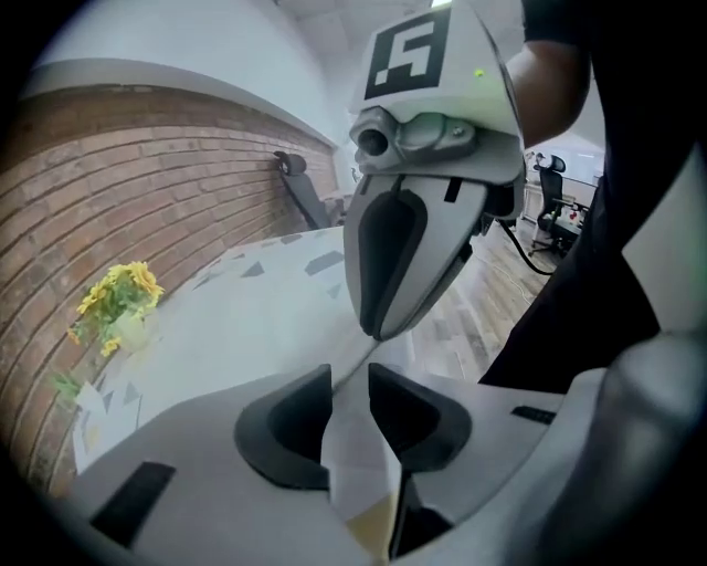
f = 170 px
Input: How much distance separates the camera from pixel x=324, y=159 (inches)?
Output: Pixel x=324, y=159 appears at a camera distance of 73.2 in.
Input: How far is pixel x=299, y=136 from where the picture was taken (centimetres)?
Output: Along the camera's viewing axis, pixel x=299, y=136 is 119.8 cm out.
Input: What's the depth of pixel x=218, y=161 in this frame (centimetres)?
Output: The distance between the lens and pixel x=218, y=161 is 49.2 cm.
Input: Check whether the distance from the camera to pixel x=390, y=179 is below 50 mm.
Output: No
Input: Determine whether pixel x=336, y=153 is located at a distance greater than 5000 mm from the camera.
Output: No
